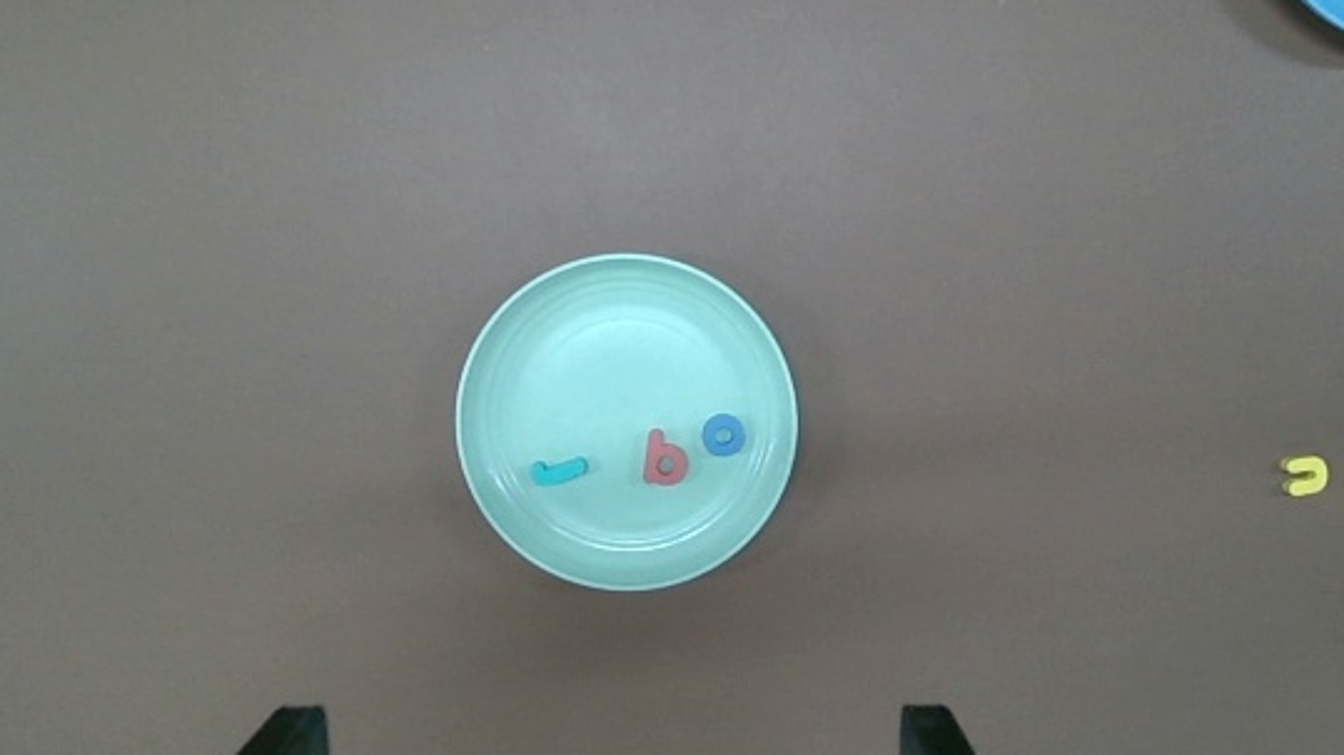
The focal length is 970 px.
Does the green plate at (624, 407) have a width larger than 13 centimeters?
Yep.
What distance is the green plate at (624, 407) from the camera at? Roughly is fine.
58 centimeters.
